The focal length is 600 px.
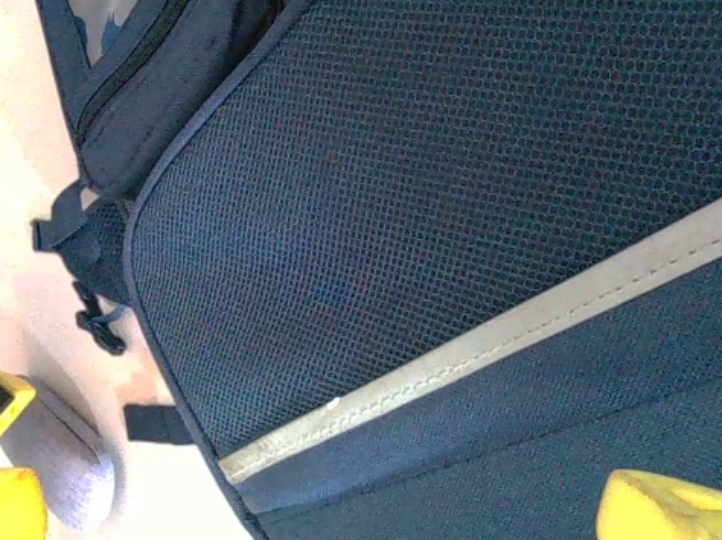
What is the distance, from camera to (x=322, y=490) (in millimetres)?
177

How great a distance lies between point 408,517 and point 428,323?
5.5 centimetres

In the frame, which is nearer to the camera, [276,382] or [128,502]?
[276,382]

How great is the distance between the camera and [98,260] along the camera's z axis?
1.178 feet

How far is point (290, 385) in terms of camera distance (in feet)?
0.585

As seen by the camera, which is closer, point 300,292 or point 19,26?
point 300,292

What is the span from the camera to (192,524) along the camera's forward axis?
36.1 cm

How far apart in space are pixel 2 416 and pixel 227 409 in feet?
0.792

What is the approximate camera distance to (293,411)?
0.178 meters

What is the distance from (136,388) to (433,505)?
28.9 cm

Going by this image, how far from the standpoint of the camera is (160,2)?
22.1 cm

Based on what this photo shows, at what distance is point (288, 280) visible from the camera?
0.175 m

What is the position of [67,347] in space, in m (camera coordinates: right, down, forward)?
(-0.226, 0.060, 0.441)

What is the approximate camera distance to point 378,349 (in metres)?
0.161

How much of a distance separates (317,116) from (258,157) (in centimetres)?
2.3

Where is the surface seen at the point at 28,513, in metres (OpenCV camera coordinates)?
(-0.050, 0.037, 0.085)

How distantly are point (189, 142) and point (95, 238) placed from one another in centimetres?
19.7

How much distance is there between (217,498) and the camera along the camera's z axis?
1.136 feet

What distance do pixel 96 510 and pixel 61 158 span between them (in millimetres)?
261

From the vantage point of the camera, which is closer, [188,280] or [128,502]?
[188,280]

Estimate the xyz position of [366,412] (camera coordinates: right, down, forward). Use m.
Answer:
(0.001, 0.039, 0.160)
